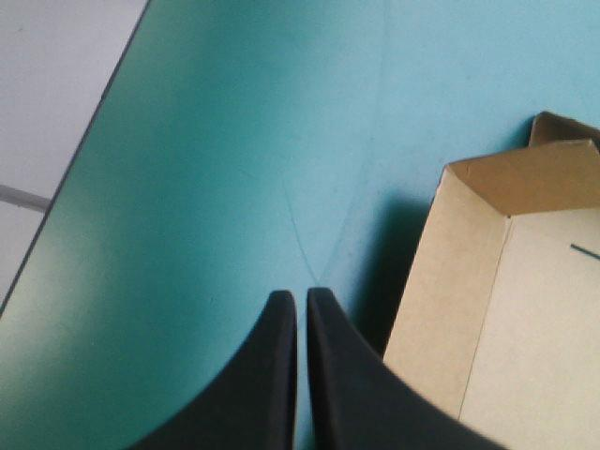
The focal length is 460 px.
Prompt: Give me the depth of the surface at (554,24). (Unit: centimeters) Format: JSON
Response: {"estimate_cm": 43.5}

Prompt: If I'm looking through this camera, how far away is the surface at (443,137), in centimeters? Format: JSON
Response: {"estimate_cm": 38.3}

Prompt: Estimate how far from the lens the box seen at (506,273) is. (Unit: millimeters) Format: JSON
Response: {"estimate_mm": 372}

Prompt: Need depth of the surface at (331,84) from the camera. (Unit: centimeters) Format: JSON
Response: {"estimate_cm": 36.9}

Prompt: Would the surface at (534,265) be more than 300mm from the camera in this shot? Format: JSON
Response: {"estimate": true}

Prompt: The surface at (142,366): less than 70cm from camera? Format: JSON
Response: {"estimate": true}

